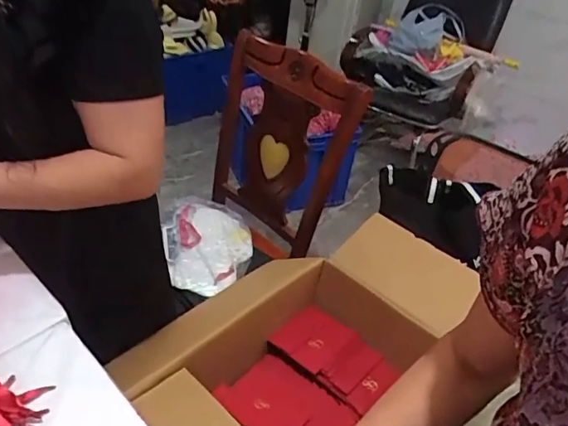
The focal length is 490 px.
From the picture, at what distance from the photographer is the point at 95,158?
0.624 m

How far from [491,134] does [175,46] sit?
1.686 metres

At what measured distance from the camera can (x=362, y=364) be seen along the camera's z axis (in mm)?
1061

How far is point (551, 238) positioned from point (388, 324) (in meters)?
0.866

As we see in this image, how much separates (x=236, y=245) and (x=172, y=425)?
567mm

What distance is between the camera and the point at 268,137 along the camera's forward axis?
1273 mm

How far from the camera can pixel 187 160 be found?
7.856ft

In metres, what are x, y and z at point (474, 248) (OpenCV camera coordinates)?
(0.432, 0.080, 1.120)

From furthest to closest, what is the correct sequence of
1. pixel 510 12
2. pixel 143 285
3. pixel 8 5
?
pixel 510 12
pixel 143 285
pixel 8 5

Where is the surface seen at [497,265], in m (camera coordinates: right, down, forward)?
(0.135, 0.033, 0.313)

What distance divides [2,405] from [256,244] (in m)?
0.913

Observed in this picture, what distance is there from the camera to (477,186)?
115.8 centimetres

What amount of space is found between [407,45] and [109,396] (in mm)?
1882

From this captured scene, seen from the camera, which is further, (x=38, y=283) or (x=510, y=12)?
(x=510, y=12)

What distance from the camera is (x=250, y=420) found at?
960mm

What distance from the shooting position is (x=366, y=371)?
105.7 centimetres

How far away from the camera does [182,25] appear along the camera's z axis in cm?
250.4

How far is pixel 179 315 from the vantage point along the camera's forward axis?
40.29 inches

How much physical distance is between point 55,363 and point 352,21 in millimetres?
1936

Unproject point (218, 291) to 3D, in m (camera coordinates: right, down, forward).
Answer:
(-0.157, 0.188, 1.160)

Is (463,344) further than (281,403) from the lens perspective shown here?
No

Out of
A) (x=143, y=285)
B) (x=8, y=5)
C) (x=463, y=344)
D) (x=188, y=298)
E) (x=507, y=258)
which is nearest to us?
(x=507, y=258)

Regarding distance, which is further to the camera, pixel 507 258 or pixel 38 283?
pixel 38 283
